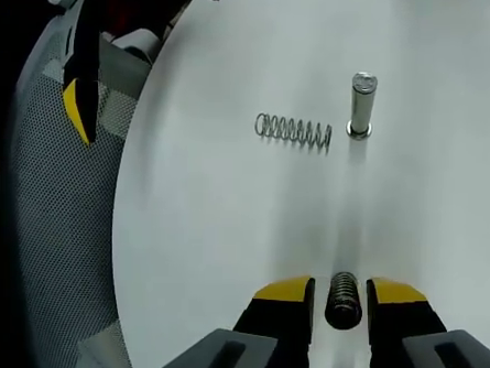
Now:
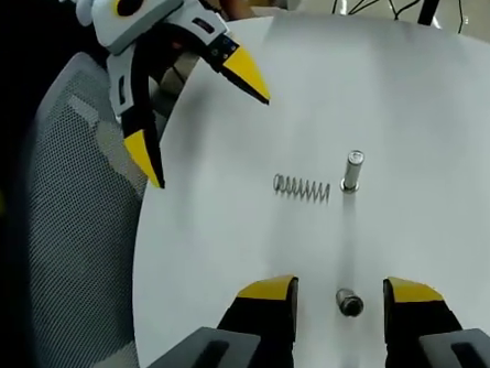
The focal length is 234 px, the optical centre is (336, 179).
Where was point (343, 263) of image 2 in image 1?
[344, 234]
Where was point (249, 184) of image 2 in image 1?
[231, 128]
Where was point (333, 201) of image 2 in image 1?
[335, 147]
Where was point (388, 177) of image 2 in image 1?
[410, 121]
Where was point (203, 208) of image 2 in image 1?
[179, 161]
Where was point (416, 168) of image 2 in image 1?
[448, 112]
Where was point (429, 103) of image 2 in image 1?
[463, 39]
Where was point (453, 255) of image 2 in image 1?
[487, 231]
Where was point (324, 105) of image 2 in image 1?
[330, 32]
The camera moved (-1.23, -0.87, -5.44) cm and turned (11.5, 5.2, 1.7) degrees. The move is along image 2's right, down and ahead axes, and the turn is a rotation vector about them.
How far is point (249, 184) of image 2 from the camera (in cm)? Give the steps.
In image 1: (231, 128)
Lens distortion: too large to triangulate
Estimated depth ≈ 21.7 cm
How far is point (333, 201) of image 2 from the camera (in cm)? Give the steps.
In image 1: (335, 147)
Lens distortion: small
Without the rotation = (335, 147) rotated by (-11.5, -5.2, -1.7) degrees = (313, 195)
Disparity in x = 313 - 333 = -20 px
Pixels from centre = 313 - 336 = -23 px
Depth = (focal length · move right - pixels from centre · move ahead) / disparity = (234 · (-1.23) - (-23) · (-5.44)) / (-20) = (-287.82 - 125.12) / (-20) = -412.94 / (-20) = 20.6 cm
